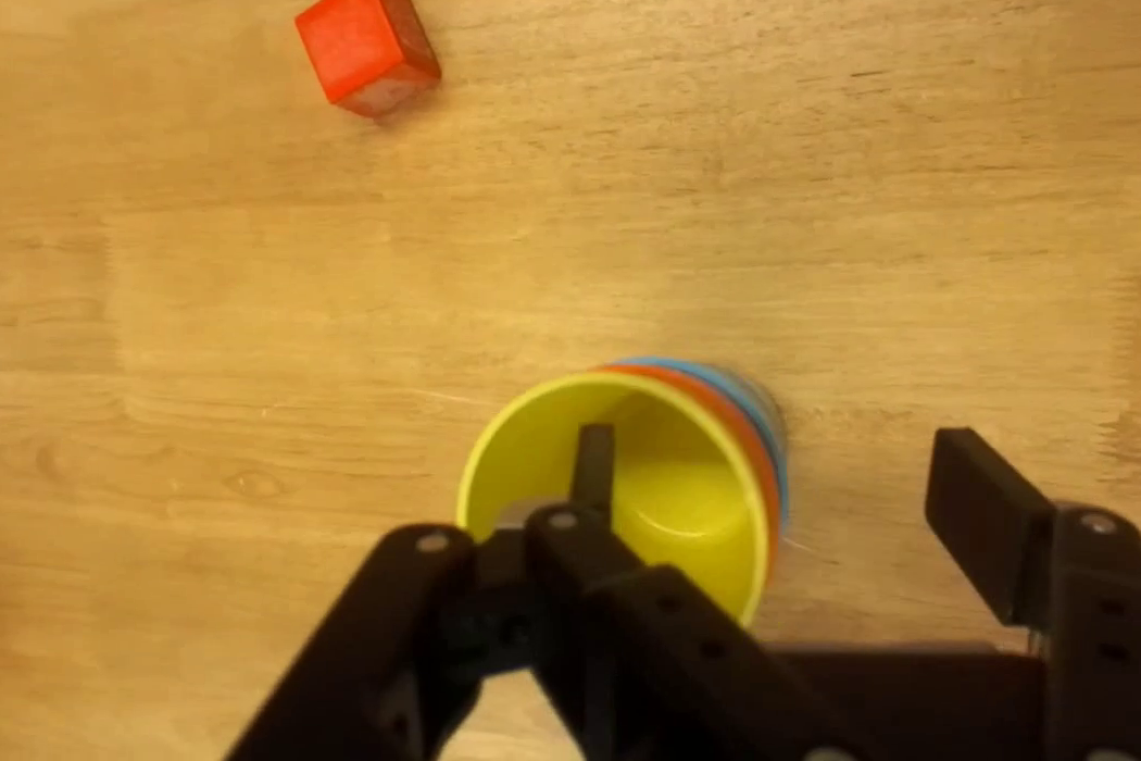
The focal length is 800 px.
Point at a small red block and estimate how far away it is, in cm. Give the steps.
Position in the image: (367, 47)
Endpoints: (314, 69), (419, 23)
Span in pixels = √((419 − 314)² + (69 − 23)²) = 115 px
Actual span ≈ 4.4 cm
Distance = focal length × actual span ÷ span in pixels = 800 × 4.4 ÷ 115 = 30.6 cm
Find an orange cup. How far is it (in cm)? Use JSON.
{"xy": [705, 395], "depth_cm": 21.8}
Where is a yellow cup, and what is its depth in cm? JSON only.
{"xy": [687, 490], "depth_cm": 27.5}
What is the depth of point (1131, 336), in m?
0.261
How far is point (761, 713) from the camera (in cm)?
7.4
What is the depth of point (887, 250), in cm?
27.9
